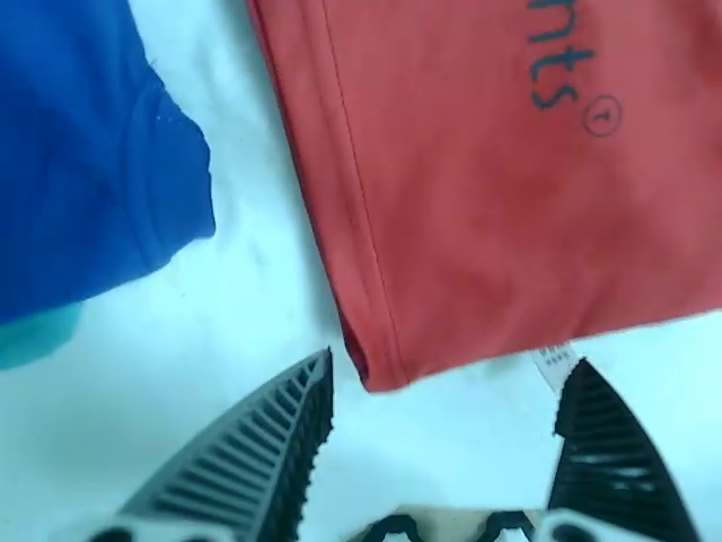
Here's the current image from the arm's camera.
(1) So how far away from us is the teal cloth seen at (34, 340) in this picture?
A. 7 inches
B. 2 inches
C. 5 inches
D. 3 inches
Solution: A
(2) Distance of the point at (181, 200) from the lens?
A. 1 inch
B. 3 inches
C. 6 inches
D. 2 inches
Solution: C
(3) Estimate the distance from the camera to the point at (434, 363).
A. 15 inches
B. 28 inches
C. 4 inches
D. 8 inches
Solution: D
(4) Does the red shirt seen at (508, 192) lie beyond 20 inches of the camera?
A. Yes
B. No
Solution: B
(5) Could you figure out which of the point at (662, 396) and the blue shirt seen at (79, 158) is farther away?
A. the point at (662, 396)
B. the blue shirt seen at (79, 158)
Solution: A
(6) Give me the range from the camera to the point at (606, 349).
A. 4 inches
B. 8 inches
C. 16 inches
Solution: B
